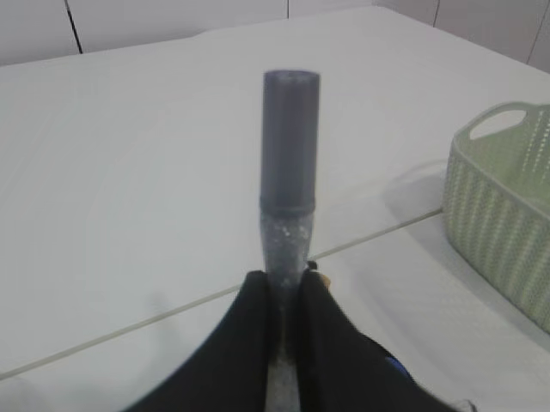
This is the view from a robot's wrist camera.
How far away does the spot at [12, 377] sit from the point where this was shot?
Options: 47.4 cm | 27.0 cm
27.0 cm
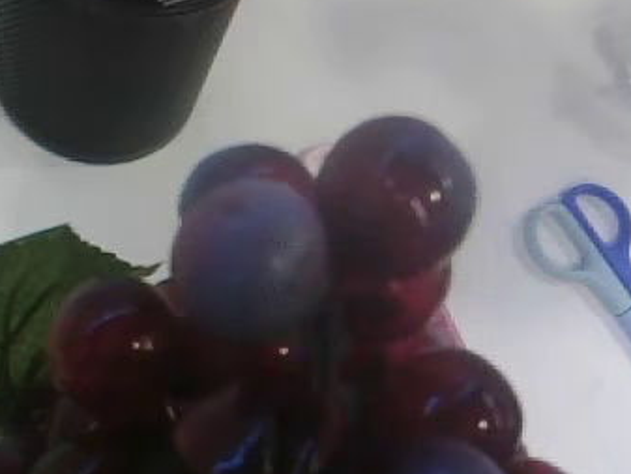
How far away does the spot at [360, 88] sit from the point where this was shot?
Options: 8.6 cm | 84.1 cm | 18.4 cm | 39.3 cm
39.3 cm
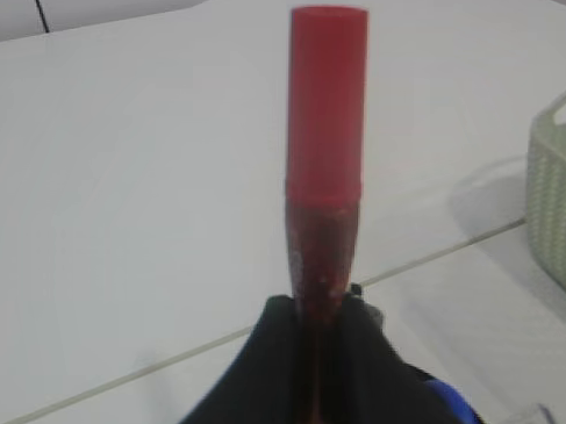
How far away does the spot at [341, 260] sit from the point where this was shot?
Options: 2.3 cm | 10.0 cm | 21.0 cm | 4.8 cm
10.0 cm
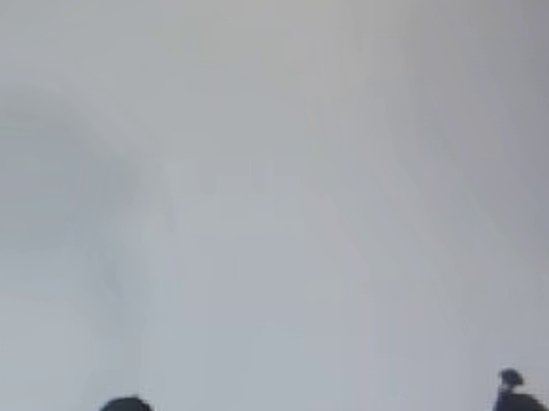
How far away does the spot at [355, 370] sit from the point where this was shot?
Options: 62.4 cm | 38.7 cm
38.7 cm
